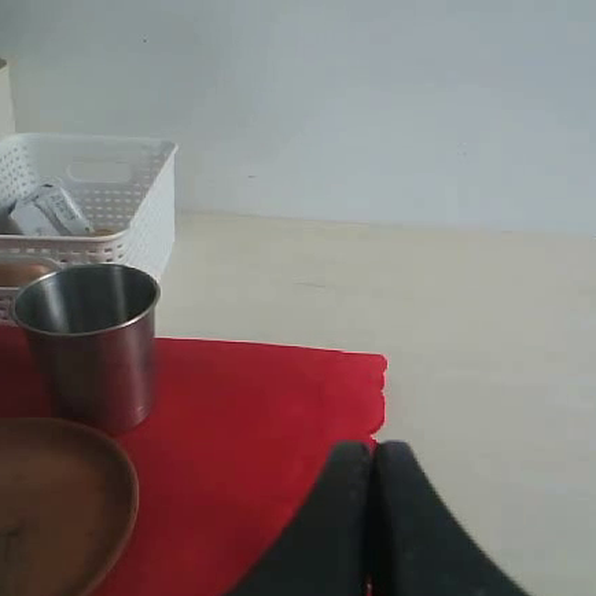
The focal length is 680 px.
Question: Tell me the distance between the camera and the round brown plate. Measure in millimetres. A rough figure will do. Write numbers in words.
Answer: Three hundred forty-eight millimetres.

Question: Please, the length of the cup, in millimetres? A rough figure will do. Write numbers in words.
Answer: Ninety-three millimetres.

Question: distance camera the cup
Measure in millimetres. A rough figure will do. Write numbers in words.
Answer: Four hundred eighteen millimetres.

